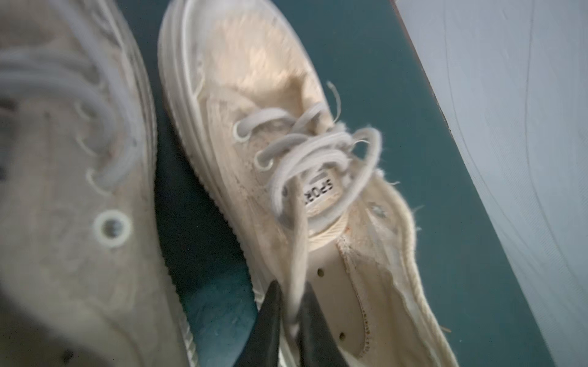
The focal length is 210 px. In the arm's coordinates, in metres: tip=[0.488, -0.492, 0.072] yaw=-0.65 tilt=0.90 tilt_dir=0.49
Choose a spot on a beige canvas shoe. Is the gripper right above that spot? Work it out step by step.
Beige canvas shoe: pixel (254, 79)
Spot straight below the gripper: (258, 284)
Offset right in the image ≈ -0.023 m
Offset up in the image ≈ 0.112 m
Image right, in the arm's axes = (cos(yaw), sin(yaw)) = (cos(-0.65), sin(-0.65)) = (0.796, -0.605)
Image up, in the arm's axes = (-sin(yaw), cos(yaw)) = (0.605, 0.796)
Move = offset right × image right + offset up × image up = -0.023 × (0.796, -0.605) + 0.112 × (0.605, 0.796) = (0.049, 0.103) m
Target = tip + move = (0.488, -0.492) + (0.049, 0.103) = (0.537, -0.389) m
Distance to move = √(0.049² + 0.103²) = 0.114 m
Lined up (within 0.02 m)? 0.114 ≥ 0.02, so no
